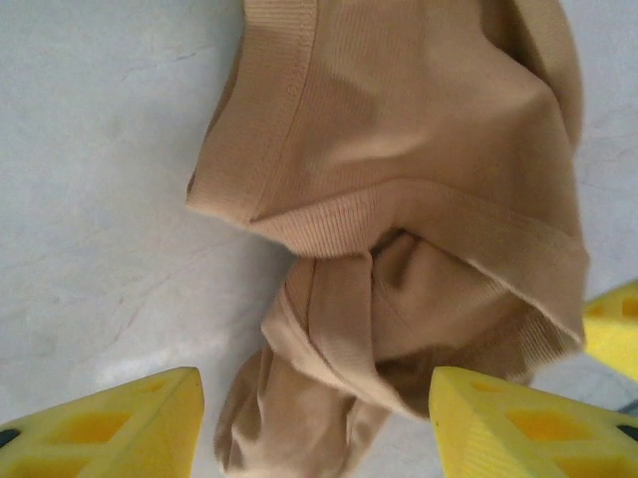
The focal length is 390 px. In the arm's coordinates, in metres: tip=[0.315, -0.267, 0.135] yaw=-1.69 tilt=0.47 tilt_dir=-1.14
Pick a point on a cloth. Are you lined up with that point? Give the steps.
Cloth: at (393, 138)
Spot straight below the gripper: (225, 269)
Gap right in the image: about 0.051 m
Gap up in the image: about 0.060 m
Image right, in the arm's axes = (cos(yaw), sin(yaw)) = (cos(-1.69), sin(-1.69)) = (-0.119, -0.993)
Image up, in the arm's axes = (-sin(yaw), cos(yaw)) = (0.993, -0.119)
Move = gap right * image right + gap up * image up = 0.051 * (-0.119, -0.993) + 0.060 * (0.993, -0.119) = (0.054, -0.058) m
New position = tip + move = (0.315, -0.267) + (0.054, -0.058) = (0.369, -0.325) m
Distance to move = sqrt(0.054^2 + (-0.058)^2) = 0.079 m
Lined up (within 0.02 m)? 0.079 >= 0.02, so no
